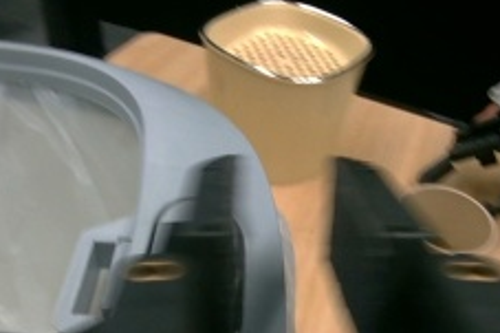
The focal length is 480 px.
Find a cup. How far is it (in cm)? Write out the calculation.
Pixel: (287, 56)
Edge pixels: (207, 62), (345, 115)
Span in pixels = sqrt((345 - 207)^2 + (115 - 62)^2) = 148 px
Actual span ≈ 14.1 cm
Depth = focal length * actual span / span in pixels = 480 * 14.1 / 148 = 45.7 cm
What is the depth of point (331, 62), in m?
0.463
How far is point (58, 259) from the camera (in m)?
0.207
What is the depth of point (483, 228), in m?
0.367
